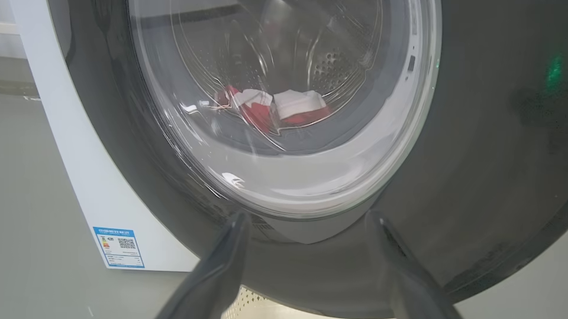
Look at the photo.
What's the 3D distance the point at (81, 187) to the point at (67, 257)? Looks like 0.268m.
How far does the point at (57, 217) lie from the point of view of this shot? The depth is 0.716m.
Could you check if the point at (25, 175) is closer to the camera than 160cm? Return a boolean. true
